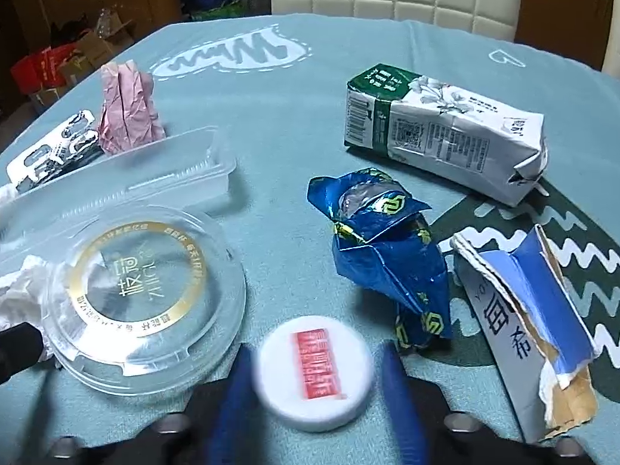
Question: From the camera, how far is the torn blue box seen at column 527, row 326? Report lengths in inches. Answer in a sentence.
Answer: The torn blue box seen at column 527, row 326 lies at roughly 4.0 inches from the camera.

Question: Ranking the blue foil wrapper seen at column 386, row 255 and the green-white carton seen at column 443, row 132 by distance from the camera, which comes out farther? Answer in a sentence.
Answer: From the camera's viewpoint, the farther of the blue foil wrapper seen at column 386, row 255 and the green-white carton seen at column 443, row 132 is the green-white carton.

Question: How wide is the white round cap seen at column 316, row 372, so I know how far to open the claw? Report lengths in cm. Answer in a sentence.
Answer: A grasp on the white round cap seen at column 316, row 372 requires a jaw opening of about 3.8 centimeters.

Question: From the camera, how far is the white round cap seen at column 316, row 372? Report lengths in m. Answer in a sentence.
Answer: The range from the camera to the white round cap seen at column 316, row 372 is 0.114 meters.

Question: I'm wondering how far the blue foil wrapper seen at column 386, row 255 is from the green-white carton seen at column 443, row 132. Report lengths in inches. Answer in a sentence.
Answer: In the real scene, the green-white carton seen at column 443, row 132 and the blue foil wrapper seen at column 386, row 255 are separated by 3.5 inches, point to point.

